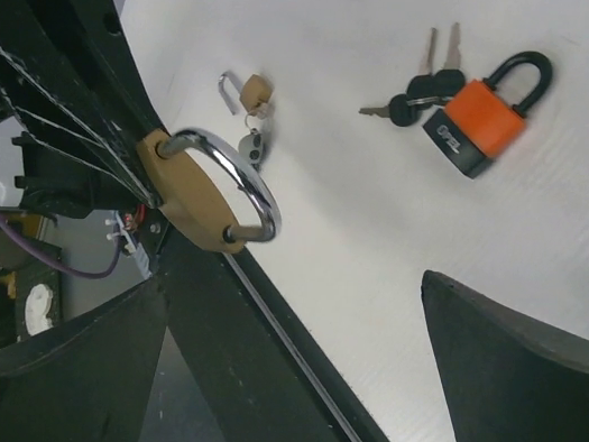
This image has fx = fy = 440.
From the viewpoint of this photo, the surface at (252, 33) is 43 centimetres away.
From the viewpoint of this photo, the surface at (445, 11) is 29 centimetres away.
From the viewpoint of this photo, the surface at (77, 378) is 9 centimetres away.
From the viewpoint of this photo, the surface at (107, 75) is 20 centimetres away.
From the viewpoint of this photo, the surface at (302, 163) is 38 centimetres away.
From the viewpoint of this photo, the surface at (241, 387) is 42 centimetres away.
